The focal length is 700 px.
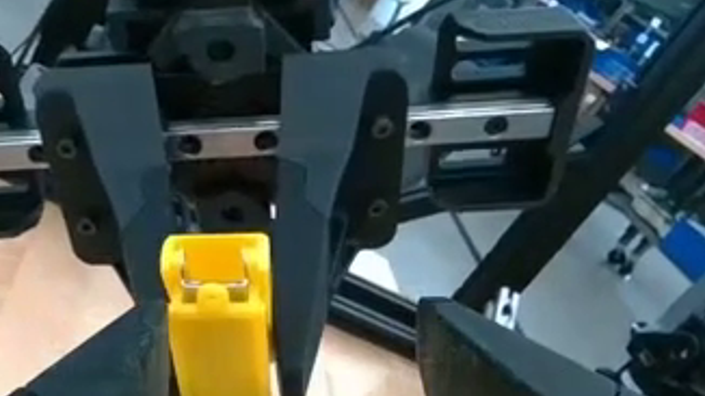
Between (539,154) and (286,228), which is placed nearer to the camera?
(286,228)

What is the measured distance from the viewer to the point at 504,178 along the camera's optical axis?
0.21m

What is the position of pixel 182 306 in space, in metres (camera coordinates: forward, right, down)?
(0.106, -0.027, 0.017)

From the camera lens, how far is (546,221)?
613 mm

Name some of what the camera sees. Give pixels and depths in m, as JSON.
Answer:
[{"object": "stapler", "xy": [219, 330], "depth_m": 0.108}]

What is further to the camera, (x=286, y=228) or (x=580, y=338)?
(x=580, y=338)

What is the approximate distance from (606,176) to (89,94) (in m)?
0.51

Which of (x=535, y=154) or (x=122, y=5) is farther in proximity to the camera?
(x=535, y=154)

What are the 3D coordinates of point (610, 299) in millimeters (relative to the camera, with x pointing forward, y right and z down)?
(4015, 1341, 542)

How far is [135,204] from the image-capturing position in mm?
145

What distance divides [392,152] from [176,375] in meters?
0.08

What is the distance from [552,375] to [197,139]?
12.6cm

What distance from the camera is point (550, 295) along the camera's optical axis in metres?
3.58

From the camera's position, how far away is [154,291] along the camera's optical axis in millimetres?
133

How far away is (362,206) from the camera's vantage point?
7.21 inches

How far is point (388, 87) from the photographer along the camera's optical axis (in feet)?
0.55

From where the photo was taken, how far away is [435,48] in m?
0.20

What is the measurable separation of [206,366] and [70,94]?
7.8cm
